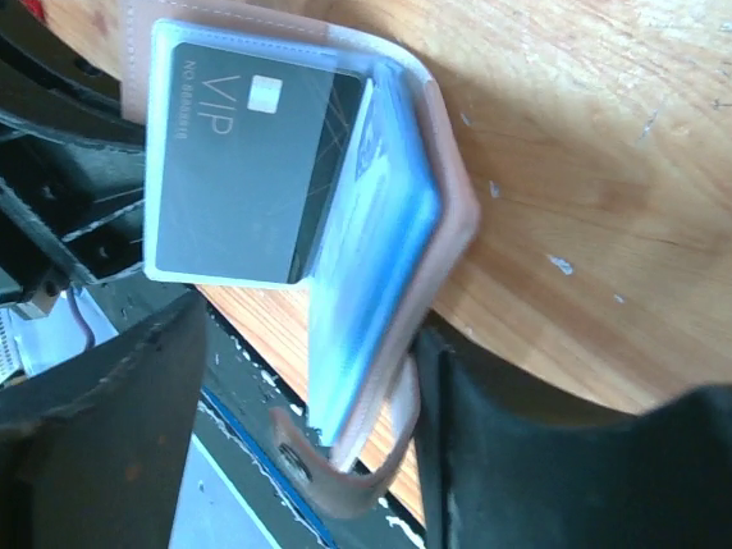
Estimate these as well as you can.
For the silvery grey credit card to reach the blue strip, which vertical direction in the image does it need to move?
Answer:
Down
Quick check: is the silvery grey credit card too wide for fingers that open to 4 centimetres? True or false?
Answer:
True
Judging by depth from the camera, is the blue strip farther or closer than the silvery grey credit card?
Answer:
Farther
